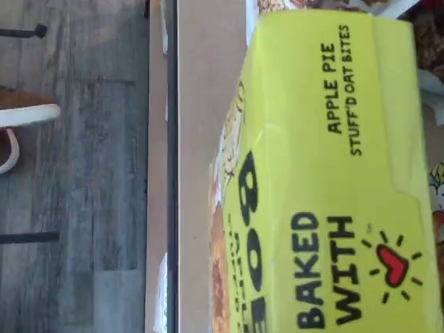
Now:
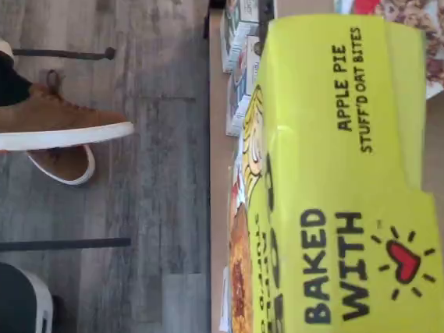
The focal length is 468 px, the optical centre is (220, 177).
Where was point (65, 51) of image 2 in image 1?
out of view
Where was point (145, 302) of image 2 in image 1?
[74, 301]
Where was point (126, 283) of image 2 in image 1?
[53, 281]
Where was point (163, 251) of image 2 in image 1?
[96, 246]
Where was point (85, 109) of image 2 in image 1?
[3, 89]
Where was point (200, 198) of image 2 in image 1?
[138, 189]
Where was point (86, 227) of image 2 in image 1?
[8, 220]
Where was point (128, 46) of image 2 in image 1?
[61, 23]
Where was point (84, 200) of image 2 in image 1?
[7, 191]
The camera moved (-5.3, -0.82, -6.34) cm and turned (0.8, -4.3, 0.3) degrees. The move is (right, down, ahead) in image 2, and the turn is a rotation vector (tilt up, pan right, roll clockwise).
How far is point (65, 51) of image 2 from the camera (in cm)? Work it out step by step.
Same point in image 1: out of view, so can't triangulate
Estimated depth ≈ 115.4 cm
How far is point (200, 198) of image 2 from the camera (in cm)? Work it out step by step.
Same point in image 1: (138, 189)
Lens distortion: small
Corrected for the turn = (138, 189) rotated by (-0.8, 4.3, -0.3) degrees = (174, 196)
Parallax in x = 174 - 200 = -26 px
Pixels from centre = 174 - 220 = -46 px
Depth = (focal length × move right - pixels from centre × move ahead) / parallax = (468 × (-5.3) - (-46) × (-6.34)) / (-26) = (-2480.4 - 291.64) / (-26) = -2772.04 / (-26) = 106.6 cm
